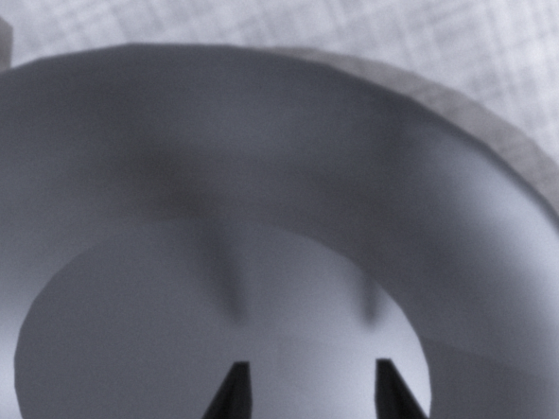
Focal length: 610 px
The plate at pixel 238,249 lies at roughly 0.136 m from the camera.
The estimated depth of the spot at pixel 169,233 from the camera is 0.136 m.
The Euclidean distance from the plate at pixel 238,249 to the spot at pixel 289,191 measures 0.020 m.
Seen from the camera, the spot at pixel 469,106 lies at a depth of 0.124 m.
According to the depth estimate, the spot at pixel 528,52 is 0.118 m from the camera.
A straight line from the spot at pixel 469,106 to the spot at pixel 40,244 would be 0.096 m long.
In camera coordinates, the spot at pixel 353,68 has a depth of 0.122 m.
